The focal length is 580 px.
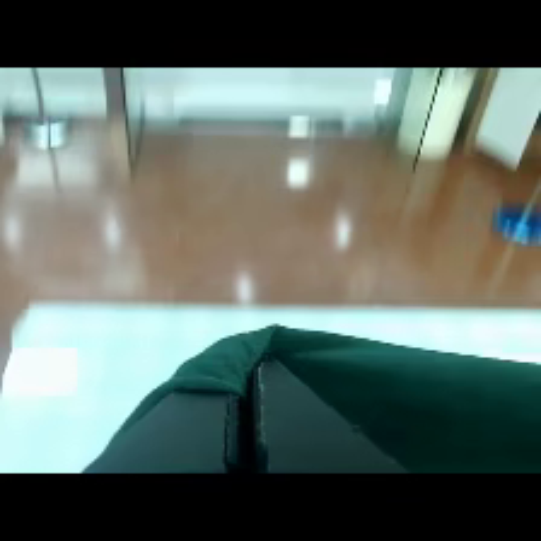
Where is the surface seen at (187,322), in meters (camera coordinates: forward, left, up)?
(0.928, 0.104, -0.068)

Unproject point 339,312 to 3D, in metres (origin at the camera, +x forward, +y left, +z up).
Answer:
(0.953, -0.143, -0.054)

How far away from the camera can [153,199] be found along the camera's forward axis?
121.7 centimetres

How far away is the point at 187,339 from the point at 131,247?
267 mm

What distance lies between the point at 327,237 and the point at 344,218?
0.087m

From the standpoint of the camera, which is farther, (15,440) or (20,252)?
(20,252)

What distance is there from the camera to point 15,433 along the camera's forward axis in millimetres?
764

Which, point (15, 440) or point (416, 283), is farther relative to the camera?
point (416, 283)

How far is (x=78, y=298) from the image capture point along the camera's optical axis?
0.973 metres

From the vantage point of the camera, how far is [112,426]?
778mm

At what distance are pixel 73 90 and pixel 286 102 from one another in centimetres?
57.2

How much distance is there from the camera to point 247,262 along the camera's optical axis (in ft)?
3.489

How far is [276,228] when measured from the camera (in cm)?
115.6

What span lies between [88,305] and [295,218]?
1.512 feet

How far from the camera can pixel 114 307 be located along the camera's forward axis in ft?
3.103

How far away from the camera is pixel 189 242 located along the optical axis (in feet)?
3.618

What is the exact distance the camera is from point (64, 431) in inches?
30.29

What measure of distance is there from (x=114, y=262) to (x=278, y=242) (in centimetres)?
31.0

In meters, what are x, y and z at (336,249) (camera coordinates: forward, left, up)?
(1.110, -0.162, 0.057)

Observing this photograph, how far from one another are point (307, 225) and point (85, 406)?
1.896ft
